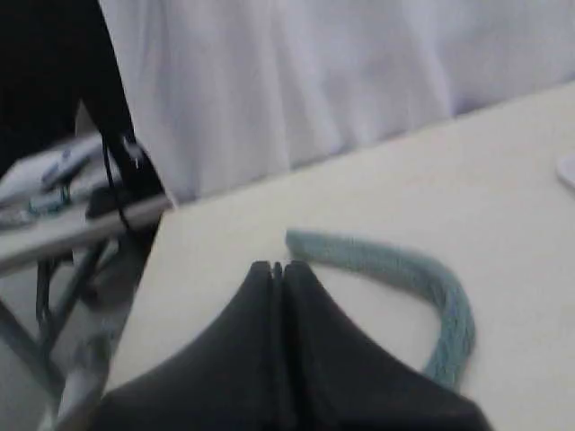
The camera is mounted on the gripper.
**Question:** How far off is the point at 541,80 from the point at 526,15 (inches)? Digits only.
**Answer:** 4.1

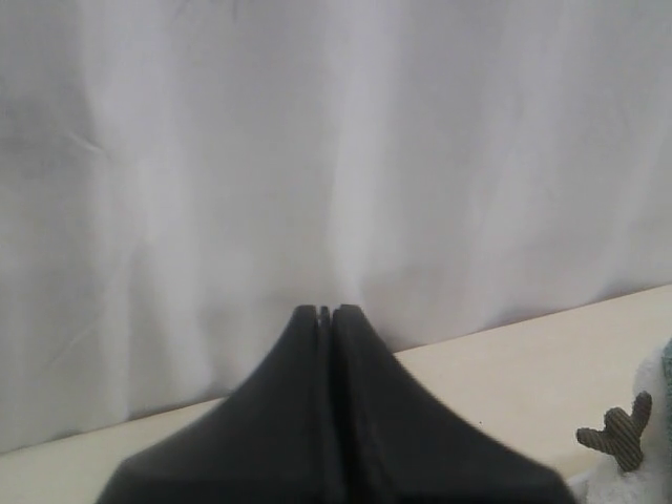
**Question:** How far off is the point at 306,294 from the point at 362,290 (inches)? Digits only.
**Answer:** 2.5

